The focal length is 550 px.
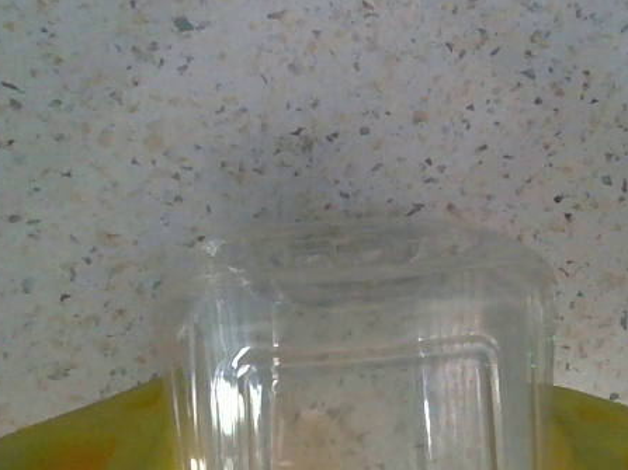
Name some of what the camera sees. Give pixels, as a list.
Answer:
- clear bottle (363, 437)

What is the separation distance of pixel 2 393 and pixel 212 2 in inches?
3.95

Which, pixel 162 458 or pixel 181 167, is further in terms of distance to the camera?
pixel 181 167

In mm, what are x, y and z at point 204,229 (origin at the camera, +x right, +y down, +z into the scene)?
(-25, -1, 129)

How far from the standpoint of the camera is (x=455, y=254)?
133mm

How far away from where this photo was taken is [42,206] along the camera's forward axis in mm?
126

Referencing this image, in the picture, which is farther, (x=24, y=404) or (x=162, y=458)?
(x=24, y=404)

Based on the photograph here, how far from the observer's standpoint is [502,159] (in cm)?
13.3

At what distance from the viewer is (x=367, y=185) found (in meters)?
0.131

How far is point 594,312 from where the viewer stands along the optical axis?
5.49 inches

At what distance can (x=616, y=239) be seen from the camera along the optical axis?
138mm

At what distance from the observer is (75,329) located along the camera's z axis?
0.130m

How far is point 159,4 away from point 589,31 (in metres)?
0.104

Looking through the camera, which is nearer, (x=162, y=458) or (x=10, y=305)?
(x=162, y=458)

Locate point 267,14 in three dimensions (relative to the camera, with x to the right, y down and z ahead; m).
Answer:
(-0.011, -0.051, 0.124)

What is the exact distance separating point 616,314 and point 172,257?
0.115 meters

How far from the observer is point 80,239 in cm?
12.7

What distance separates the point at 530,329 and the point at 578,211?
3.3 cm
